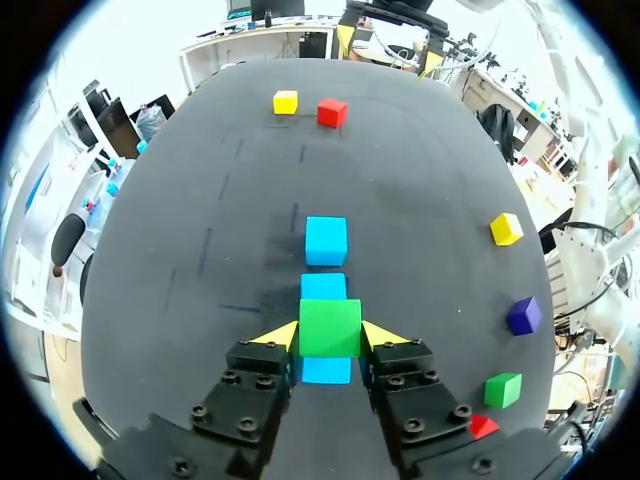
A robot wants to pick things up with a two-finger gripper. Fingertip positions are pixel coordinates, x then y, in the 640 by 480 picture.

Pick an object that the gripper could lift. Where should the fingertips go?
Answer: [[314, 113], [348, 123]]

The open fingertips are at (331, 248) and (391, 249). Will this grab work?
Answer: No

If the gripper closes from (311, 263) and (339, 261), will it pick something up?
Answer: No

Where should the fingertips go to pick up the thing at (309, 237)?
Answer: [[293, 246], [355, 248]]

